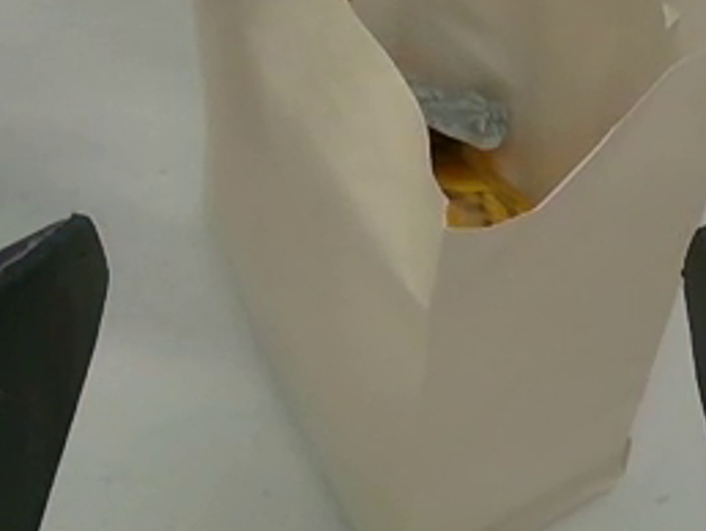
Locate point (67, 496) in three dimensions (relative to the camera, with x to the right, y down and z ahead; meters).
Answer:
(-0.138, 0.111, 0.552)

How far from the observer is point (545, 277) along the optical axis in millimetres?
322

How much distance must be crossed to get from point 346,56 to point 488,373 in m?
0.113

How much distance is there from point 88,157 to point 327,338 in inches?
11.91

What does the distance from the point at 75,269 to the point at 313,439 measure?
1.357 feet

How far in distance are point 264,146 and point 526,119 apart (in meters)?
0.193

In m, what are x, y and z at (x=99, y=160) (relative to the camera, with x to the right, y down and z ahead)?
(-0.154, -0.066, 0.666)

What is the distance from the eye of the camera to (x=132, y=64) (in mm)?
711

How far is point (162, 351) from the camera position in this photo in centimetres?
59.6

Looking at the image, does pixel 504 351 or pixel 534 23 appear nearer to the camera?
pixel 504 351

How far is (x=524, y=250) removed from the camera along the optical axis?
30.0 centimetres

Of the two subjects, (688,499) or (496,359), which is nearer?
(496,359)

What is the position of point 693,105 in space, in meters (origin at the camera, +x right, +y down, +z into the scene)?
(0.101, -0.047, 0.309)

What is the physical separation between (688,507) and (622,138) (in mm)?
316

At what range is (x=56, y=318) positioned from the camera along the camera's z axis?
5.41 inches

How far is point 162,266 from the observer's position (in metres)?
0.626

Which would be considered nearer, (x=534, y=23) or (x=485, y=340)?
(x=485, y=340)

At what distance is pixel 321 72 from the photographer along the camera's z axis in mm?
337

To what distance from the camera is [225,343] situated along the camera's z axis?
1.963ft

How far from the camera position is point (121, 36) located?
0.723 metres

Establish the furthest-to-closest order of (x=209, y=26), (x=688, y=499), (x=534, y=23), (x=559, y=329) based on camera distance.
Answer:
(x=688, y=499)
(x=534, y=23)
(x=209, y=26)
(x=559, y=329)

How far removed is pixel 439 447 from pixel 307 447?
0.615ft

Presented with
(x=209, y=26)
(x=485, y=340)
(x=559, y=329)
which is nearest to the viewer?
(x=485, y=340)
